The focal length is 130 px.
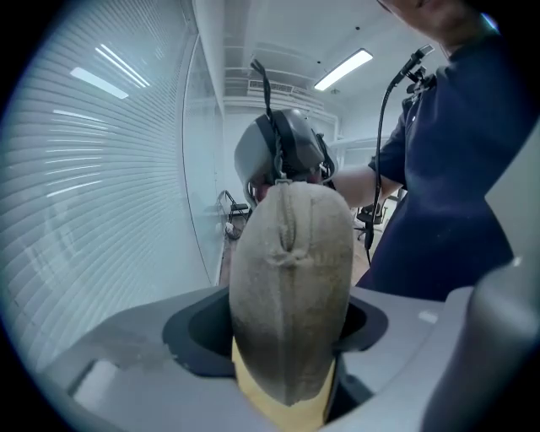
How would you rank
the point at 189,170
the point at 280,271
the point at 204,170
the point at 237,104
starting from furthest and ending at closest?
the point at 237,104 > the point at 204,170 > the point at 189,170 > the point at 280,271

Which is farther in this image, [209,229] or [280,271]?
[209,229]

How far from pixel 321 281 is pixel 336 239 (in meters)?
0.025

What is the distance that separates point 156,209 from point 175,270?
0.323 meters

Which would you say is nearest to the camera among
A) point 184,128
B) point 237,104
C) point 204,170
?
point 184,128

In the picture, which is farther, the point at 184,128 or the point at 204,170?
the point at 204,170

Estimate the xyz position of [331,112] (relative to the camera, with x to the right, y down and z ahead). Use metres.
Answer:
(1.473, -2.794, 2.582)

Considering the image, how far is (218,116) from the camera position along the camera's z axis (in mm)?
1682

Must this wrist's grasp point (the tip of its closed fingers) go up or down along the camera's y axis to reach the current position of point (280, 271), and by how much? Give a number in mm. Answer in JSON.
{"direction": "up", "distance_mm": 26}

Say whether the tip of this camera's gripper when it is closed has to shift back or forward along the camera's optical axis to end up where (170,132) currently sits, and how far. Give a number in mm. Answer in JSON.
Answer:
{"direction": "forward", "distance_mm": 380}

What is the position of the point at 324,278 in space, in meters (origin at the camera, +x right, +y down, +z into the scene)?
(0.028, 0.033, 0.065)

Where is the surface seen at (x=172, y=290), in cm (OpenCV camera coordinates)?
(-48.7, 34.1, 46.3)

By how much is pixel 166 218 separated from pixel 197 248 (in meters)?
0.456

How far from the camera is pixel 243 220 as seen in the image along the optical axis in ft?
10.006

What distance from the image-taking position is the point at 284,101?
2.172 m

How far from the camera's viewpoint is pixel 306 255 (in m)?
0.065

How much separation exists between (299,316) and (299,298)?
1.4 centimetres

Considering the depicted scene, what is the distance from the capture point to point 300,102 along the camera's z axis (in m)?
2.244

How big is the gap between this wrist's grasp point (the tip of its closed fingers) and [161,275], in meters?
0.603

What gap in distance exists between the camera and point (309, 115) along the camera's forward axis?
2.568 m

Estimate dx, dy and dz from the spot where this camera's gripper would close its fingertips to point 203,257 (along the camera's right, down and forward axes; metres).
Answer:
(-0.631, 0.285, 0.899)

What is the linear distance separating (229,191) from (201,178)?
77.43 inches

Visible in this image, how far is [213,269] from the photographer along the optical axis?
4.086 feet

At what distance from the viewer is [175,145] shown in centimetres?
56.3

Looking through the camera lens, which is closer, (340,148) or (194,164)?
(194,164)

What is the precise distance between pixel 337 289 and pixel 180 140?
0.986m

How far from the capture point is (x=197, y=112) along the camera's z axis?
79.8cm
